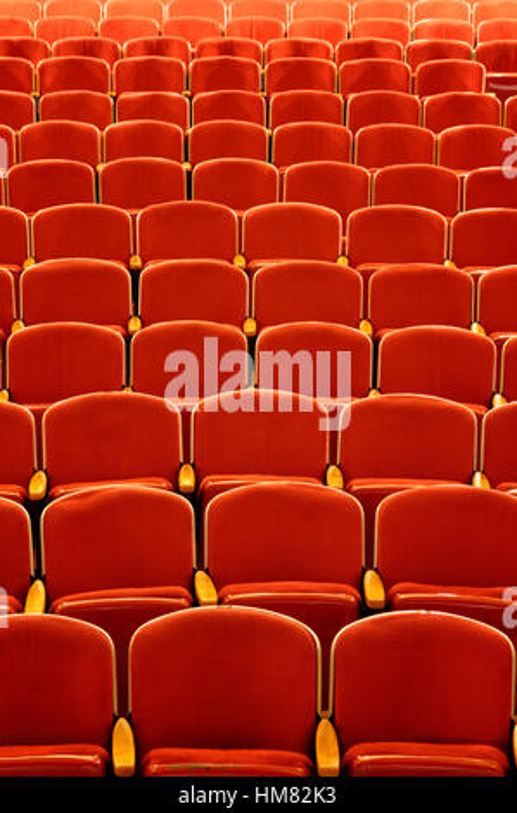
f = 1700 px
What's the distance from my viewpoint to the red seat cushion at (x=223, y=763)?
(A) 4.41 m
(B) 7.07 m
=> A
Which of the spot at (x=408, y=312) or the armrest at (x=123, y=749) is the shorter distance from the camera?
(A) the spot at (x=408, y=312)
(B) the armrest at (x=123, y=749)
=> B
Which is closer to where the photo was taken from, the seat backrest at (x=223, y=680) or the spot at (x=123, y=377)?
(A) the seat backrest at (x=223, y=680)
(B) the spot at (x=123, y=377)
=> A
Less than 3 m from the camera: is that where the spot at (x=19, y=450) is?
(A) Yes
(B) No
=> B
